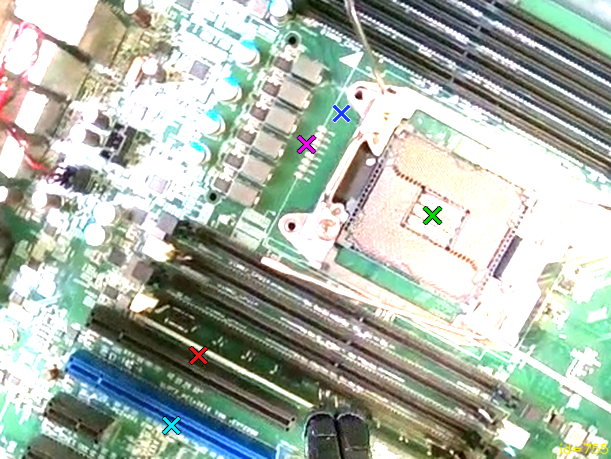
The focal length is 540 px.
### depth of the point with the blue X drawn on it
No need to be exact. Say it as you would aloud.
two hundred seven millimetres

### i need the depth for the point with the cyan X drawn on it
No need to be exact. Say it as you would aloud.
two hundred three millimetres

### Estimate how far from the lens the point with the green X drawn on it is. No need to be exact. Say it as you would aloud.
two hundred seven millimetres

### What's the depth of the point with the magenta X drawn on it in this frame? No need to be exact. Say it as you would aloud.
two hundred eight millimetres

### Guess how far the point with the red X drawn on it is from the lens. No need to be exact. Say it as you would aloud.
two hundred seven millimetres

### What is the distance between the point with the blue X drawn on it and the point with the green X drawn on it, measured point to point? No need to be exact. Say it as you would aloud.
fifty-two millimetres

